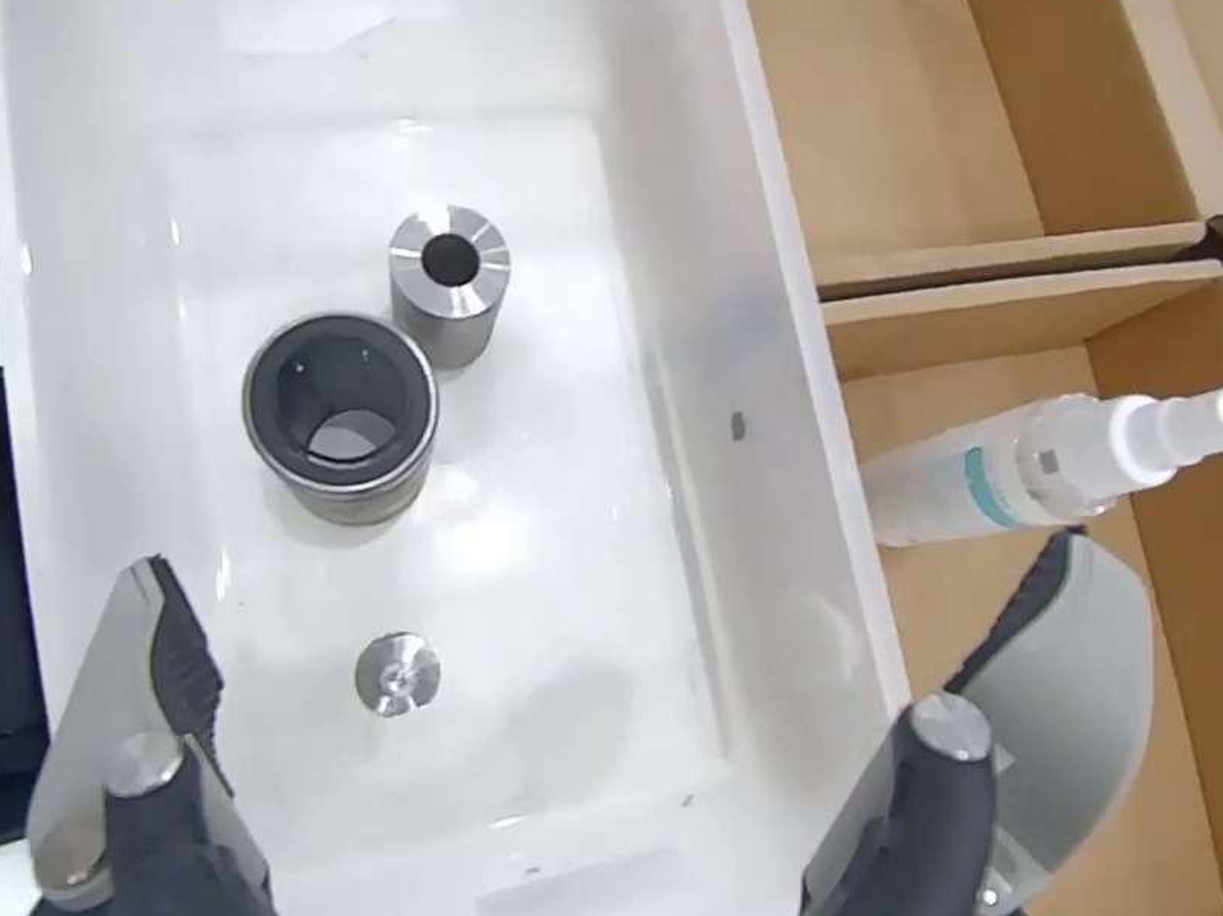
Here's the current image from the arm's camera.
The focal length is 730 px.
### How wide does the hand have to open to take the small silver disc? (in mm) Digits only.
30

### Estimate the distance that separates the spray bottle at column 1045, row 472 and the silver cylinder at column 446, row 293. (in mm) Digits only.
188

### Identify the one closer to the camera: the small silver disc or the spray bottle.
spray bottle

